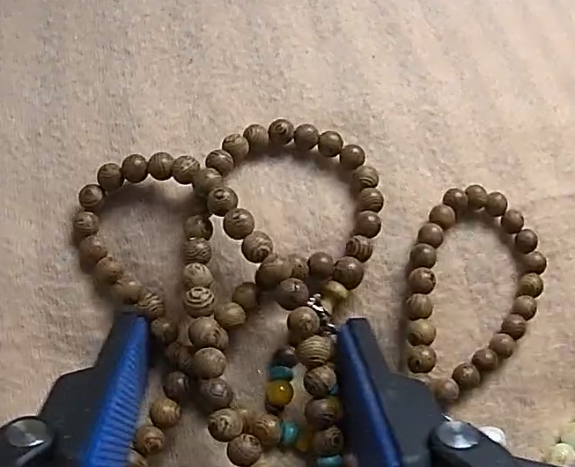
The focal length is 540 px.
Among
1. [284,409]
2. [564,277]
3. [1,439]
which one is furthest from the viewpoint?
[564,277]

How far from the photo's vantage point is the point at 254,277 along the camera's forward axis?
0.403 feet

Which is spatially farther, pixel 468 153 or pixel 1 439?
pixel 468 153

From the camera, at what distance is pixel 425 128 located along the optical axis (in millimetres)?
151

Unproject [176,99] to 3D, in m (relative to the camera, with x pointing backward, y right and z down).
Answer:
(-0.142, -0.030, -0.036)

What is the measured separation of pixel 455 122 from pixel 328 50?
44 mm

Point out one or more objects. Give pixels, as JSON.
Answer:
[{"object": "long bead string", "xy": [235, 306]}]

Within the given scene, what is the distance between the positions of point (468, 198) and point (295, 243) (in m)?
0.05

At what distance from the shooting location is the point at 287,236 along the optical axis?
5.15 inches

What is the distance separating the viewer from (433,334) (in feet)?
0.41

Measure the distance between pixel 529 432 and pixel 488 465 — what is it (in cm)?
5.9

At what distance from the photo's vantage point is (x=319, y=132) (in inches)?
5.55

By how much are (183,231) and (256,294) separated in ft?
0.08

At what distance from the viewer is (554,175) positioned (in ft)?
0.50

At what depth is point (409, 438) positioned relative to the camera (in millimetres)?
82

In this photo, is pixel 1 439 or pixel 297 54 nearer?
pixel 1 439

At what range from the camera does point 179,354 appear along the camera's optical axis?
114mm

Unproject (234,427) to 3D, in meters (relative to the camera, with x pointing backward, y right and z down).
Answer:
(-0.107, -0.010, 0.040)
